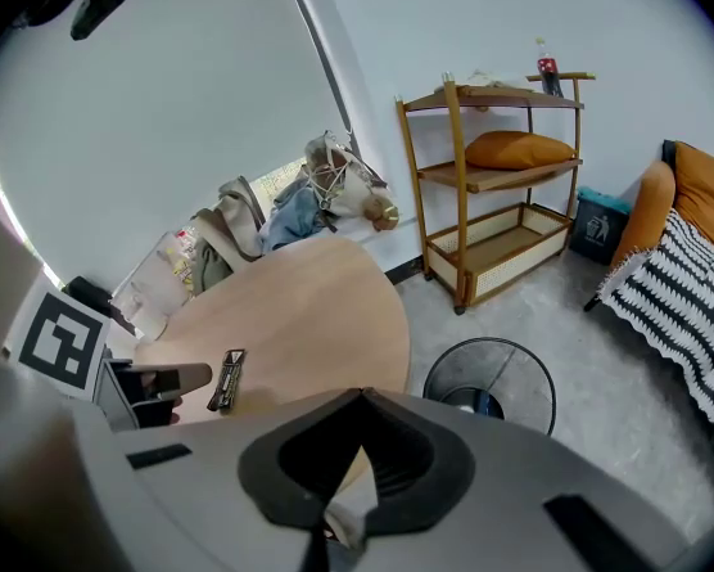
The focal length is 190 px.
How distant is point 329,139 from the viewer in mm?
564

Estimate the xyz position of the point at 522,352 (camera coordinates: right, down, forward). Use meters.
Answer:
(0.310, 0.122, 0.285)

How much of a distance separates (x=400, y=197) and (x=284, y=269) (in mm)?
498

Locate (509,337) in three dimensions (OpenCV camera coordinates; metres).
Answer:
(0.519, 0.170, 0.545)

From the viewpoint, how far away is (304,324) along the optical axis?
24.5cm

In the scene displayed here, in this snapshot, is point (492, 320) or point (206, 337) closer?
point (206, 337)

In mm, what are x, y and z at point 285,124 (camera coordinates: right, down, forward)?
(-262, -594, 580)

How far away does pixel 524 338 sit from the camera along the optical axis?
0.52 meters

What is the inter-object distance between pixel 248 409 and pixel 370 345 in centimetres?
15.5

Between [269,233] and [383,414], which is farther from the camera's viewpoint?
[269,233]

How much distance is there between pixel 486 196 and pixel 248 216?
1.00 m

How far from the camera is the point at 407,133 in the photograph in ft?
1.64

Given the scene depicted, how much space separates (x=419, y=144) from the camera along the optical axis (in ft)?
1.93

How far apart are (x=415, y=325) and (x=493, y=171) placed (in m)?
0.61

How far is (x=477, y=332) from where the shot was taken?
60.5 cm

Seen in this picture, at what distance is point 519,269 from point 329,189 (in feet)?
2.43

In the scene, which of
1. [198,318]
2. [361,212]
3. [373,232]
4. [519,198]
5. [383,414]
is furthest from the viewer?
[519,198]

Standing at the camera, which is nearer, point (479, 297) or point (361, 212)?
point (361, 212)

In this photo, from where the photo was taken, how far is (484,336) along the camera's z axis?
58.4cm

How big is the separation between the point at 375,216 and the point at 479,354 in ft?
1.42

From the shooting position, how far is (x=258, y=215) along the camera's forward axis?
676 mm

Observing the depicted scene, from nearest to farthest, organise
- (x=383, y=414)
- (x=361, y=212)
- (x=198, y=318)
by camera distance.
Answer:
(x=383, y=414)
(x=198, y=318)
(x=361, y=212)

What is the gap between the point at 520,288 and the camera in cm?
65.8
